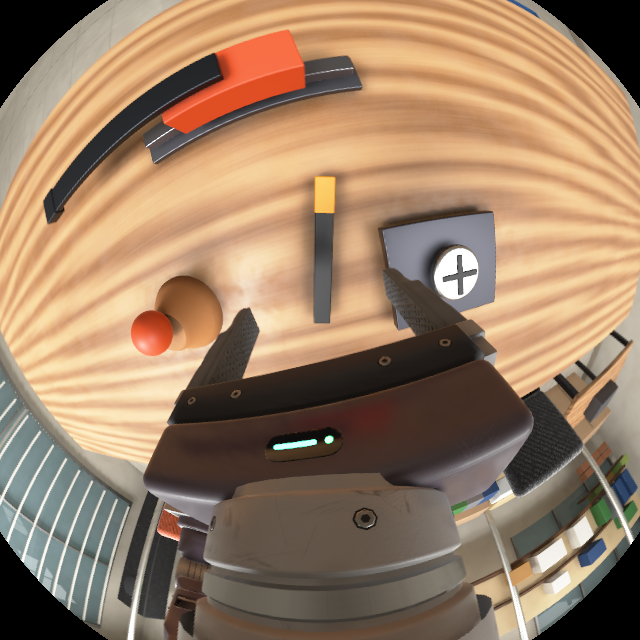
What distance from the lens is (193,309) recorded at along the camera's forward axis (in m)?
0.25

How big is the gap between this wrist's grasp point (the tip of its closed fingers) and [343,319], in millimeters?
124

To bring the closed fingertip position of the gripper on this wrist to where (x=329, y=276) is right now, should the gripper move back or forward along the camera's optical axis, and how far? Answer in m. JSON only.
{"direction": "forward", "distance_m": 0.069}

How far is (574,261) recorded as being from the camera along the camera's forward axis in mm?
259

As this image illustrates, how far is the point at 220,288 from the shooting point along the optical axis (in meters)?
0.28

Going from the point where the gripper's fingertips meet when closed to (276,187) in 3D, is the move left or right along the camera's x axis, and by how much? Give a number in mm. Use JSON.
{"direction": "left", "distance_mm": 47}

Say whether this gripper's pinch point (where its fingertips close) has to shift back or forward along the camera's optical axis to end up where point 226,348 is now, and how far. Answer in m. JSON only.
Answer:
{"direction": "back", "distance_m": 0.054}

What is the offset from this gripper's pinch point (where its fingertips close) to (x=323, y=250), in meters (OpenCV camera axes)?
(0.005, -0.059, 0.055)

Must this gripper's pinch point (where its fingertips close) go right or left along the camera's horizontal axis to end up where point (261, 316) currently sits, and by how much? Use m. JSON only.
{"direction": "left", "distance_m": 0.075}

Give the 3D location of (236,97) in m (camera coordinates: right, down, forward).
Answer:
(-0.074, -0.197, 0.127)

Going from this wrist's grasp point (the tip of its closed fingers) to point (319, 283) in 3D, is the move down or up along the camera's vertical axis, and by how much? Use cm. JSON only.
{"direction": "up", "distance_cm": 2.6}

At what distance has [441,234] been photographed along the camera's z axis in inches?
8.96

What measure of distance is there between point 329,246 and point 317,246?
0.042 ft

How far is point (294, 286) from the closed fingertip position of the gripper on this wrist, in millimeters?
104

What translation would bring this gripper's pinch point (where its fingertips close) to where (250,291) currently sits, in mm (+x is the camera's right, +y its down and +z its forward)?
(-86, -21, 97)

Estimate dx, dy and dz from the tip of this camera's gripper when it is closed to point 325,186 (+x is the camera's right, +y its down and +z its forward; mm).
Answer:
(7, -120, 23)

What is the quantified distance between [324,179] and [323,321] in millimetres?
162

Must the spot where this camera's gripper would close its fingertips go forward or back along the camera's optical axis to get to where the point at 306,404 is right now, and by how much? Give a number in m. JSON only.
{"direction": "back", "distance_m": 0.124}

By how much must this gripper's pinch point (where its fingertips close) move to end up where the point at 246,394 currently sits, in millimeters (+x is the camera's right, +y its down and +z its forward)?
(-23, 40, -113)
